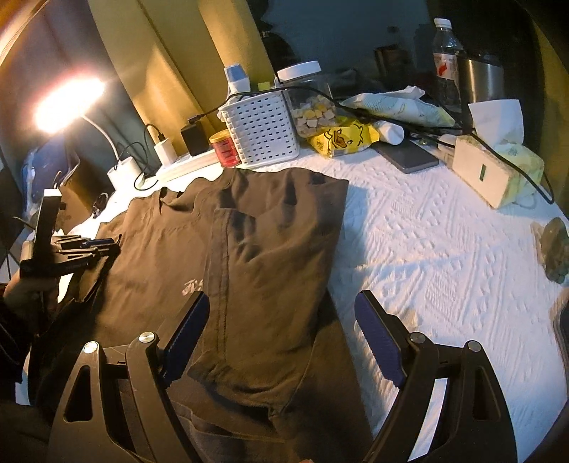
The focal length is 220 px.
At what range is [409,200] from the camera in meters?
0.200

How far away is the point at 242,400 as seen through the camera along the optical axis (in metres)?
0.103

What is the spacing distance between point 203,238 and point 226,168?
5.16 inches

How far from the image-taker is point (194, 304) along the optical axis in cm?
9.4

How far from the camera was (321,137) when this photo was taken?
11.41 inches

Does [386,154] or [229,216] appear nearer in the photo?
[229,216]

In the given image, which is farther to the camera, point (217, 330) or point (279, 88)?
point (279, 88)

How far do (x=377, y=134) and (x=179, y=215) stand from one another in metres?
0.308

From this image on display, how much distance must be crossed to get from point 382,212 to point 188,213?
24.8cm

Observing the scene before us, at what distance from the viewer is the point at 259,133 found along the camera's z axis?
30.7cm

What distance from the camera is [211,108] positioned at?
38.8cm

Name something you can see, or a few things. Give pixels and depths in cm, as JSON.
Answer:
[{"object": "white quilted table cover", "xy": [427, 249], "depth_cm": 15.4}]

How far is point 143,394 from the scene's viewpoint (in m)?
0.040

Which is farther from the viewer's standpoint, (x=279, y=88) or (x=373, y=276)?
(x=279, y=88)

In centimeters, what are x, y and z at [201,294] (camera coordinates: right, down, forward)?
(-4.1, 3.1, 10.3)

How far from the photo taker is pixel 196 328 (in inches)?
3.51

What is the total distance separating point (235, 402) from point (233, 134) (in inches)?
13.01

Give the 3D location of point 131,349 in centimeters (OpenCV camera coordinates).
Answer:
(-5.5, 4.2, 5.7)
